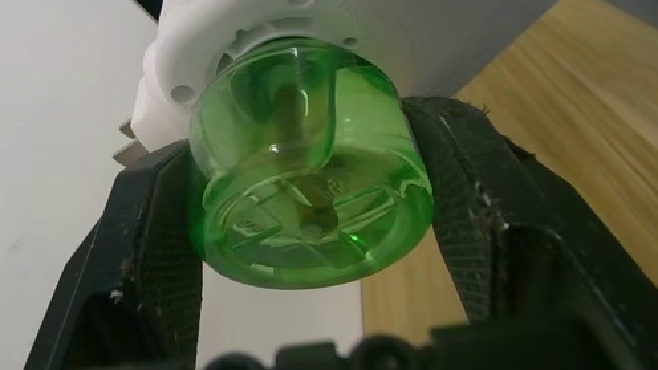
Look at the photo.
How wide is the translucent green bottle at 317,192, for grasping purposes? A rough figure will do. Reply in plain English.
It's about 38 millimetres across.
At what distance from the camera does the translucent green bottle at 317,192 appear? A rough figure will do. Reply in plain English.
I'd say 89 millimetres.
